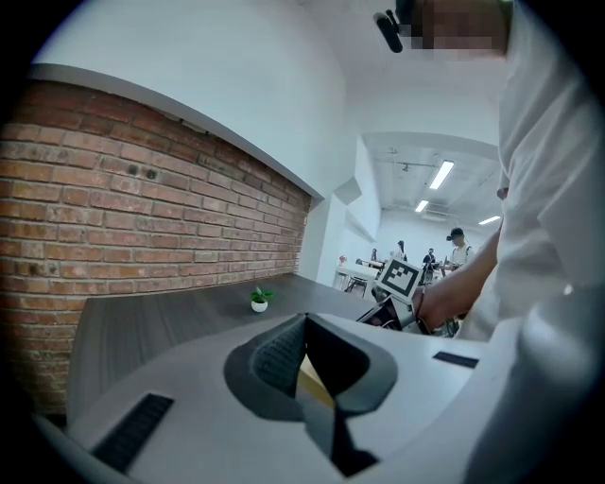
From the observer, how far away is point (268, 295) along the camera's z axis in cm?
55.1

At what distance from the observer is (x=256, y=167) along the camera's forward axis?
714 mm

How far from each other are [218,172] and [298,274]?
3.208ft

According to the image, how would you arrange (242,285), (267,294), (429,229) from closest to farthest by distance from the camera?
(267,294)
(242,285)
(429,229)

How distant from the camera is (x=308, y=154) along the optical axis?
848mm

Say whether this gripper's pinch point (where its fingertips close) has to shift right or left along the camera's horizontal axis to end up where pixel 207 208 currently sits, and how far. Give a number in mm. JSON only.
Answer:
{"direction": "left", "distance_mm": 423}

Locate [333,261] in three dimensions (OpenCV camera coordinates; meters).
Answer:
(0.302, 0.176, 1.372)

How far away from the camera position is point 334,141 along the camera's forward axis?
1.101m

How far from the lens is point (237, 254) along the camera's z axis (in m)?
0.725

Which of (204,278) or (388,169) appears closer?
(204,278)

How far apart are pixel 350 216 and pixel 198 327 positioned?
6.358ft

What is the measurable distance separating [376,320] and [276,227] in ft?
2.698

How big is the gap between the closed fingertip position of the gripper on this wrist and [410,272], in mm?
203

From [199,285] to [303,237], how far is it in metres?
0.867

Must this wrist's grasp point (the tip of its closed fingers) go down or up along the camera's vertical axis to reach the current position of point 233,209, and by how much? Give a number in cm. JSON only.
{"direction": "up", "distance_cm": 22.3}

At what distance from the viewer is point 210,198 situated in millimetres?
551

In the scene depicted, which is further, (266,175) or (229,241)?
(266,175)

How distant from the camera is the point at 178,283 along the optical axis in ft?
1.580

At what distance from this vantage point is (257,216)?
0.793 m

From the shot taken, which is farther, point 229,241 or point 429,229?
point 429,229

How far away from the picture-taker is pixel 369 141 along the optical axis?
3.869 ft

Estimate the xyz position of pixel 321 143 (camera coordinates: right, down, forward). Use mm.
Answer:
(148, -761, 947)

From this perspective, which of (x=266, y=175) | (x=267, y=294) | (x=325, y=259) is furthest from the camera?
(x=325, y=259)

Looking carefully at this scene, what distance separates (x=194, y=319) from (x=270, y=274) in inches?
24.37

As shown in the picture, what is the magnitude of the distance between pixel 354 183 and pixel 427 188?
13.064ft

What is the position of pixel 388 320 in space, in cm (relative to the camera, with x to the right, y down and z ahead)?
(14.9, 13.4, 20.6)

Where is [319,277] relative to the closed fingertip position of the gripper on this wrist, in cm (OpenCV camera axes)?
(13.3, 23.5, 107.3)
